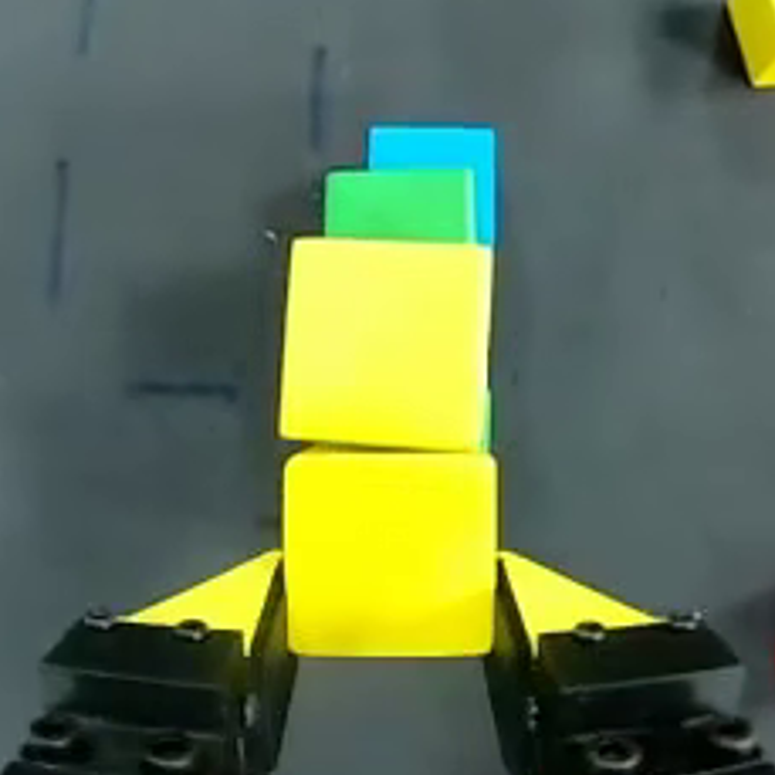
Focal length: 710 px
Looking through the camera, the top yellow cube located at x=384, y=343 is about 10.5 centimetres away.
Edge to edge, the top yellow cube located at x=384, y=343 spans 3.0 centimetres.
